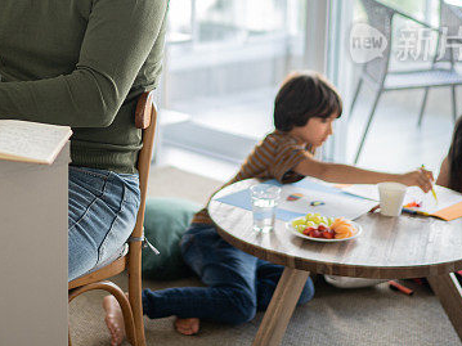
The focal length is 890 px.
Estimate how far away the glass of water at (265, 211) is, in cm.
226.4
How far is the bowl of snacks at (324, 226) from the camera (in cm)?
220.7
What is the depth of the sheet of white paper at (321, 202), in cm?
247.1
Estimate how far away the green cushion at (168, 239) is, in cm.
285.9
